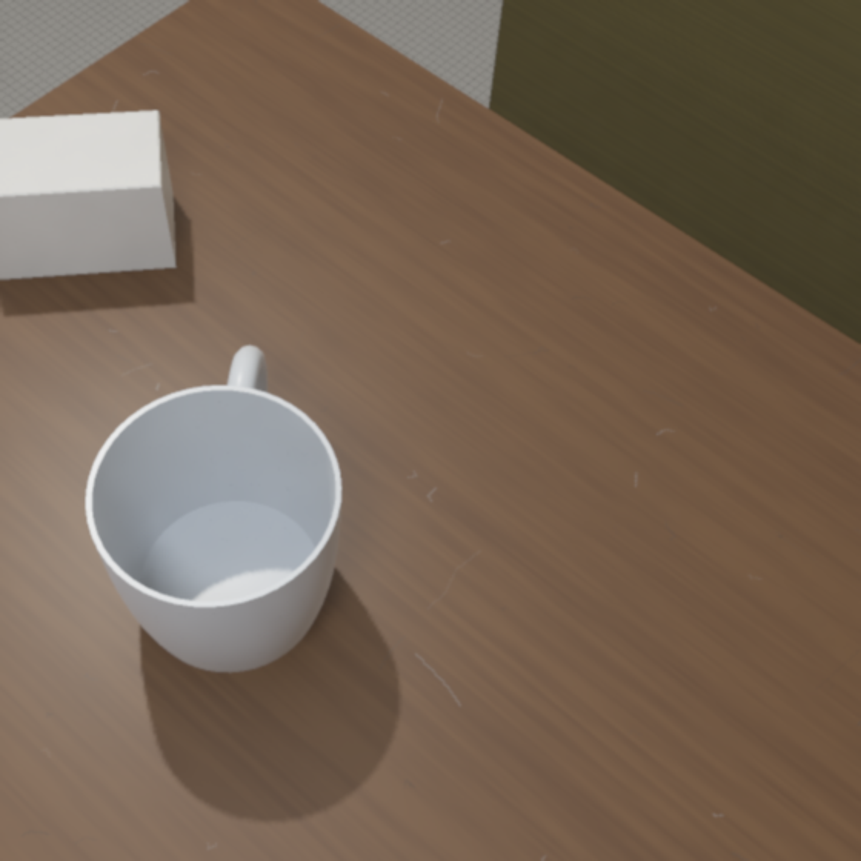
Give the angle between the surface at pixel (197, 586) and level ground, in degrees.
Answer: 0
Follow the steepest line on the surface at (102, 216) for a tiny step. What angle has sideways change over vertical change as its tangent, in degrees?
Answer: 0
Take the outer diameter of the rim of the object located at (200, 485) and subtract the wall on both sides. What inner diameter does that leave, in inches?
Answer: 3.1
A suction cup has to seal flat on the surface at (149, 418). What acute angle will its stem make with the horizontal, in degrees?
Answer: 1
